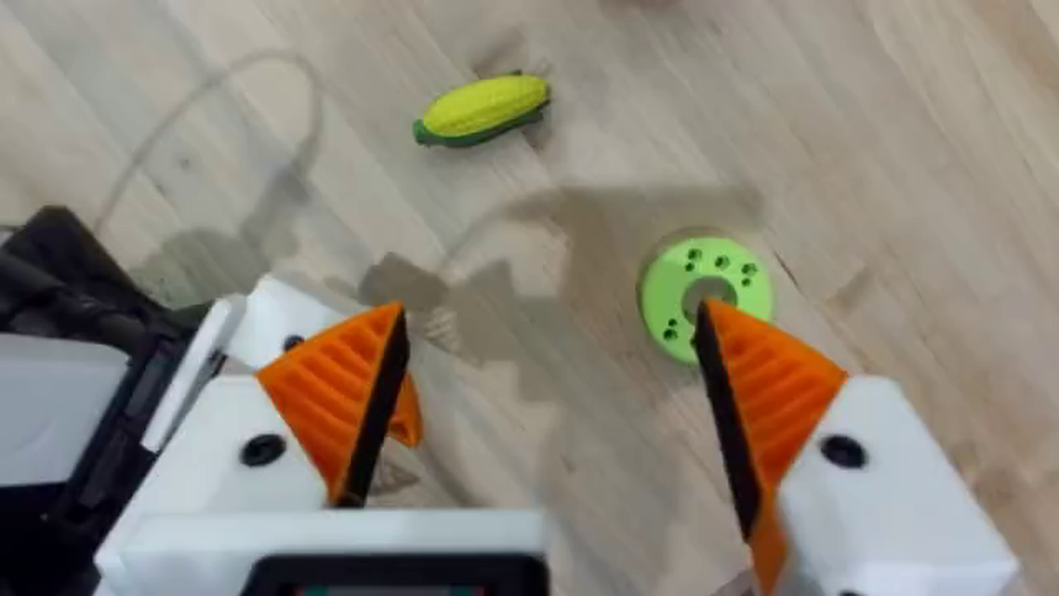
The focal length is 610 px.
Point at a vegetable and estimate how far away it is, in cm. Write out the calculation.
Pixel: (482, 110)
Opposite edges: (413, 134), (549, 88)
Apparent span = √((549 - 413)² + (134 - 88)²) = 144 px
Real span ≈ 9.5 cm
Distance = focal length × real span / apparent span = 610 × 9.5 / 144 = 40.2 cm
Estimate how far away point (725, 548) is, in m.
0.455
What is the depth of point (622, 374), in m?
0.441
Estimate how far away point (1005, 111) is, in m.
0.411
